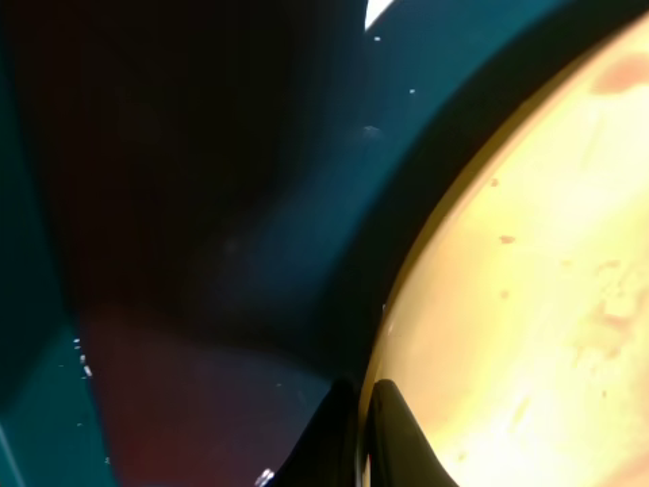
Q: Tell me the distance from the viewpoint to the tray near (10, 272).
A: It's roughly 79 millimeters from the lens.
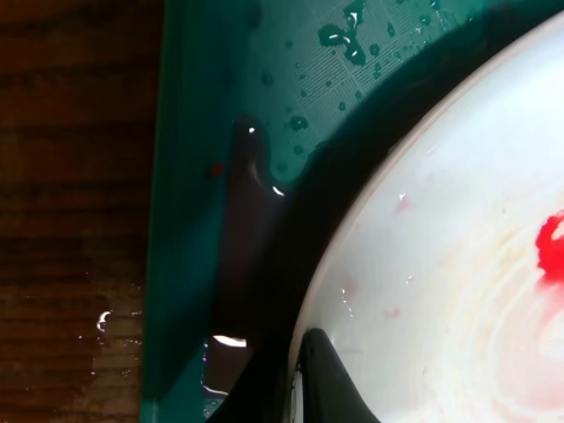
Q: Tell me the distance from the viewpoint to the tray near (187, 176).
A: It's roughly 85 millimeters from the lens.
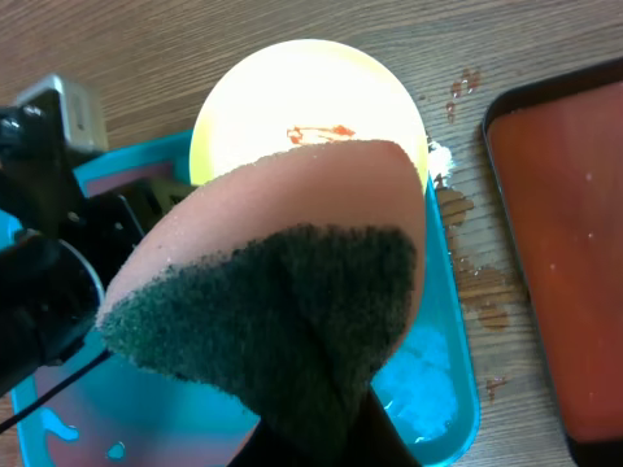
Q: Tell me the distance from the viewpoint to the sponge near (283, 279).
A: It's roughly 66 millimeters from the lens.
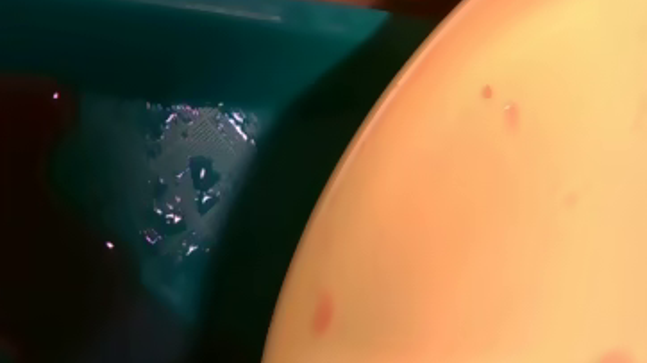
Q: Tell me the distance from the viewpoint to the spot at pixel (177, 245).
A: It's roughly 99 millimeters from the lens.
